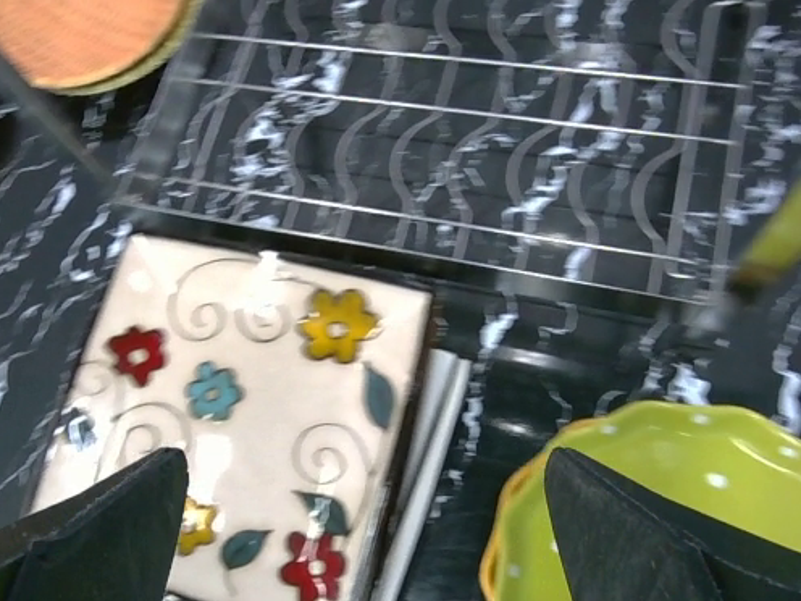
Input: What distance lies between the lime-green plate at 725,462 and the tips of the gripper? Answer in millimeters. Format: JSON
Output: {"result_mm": 272}
